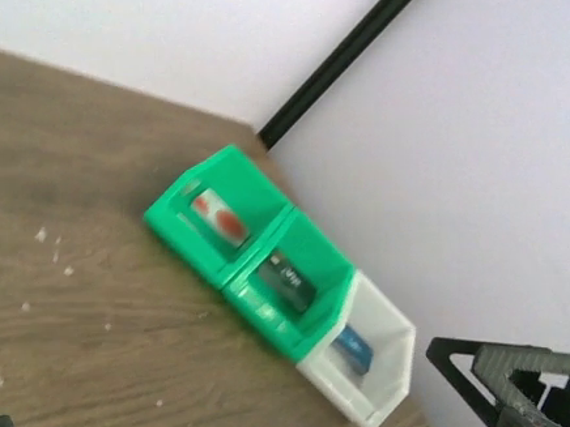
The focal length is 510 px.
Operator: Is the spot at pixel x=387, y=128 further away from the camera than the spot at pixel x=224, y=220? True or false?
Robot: true
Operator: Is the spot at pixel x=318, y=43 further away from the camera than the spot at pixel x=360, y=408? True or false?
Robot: true
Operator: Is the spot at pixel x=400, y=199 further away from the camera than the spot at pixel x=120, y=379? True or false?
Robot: true
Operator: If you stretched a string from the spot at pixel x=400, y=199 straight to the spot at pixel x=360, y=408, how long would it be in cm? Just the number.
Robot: 38.7
